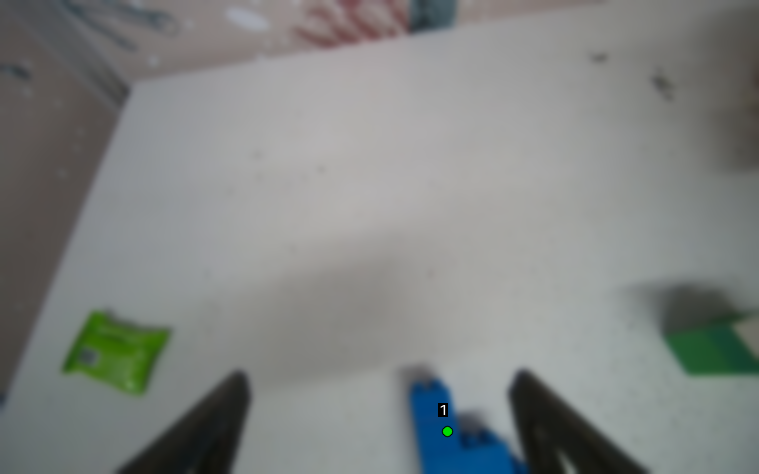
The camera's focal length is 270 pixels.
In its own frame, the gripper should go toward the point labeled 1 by 2.0 in right and 5.0 in down.
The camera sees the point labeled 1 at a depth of 7.8 in.
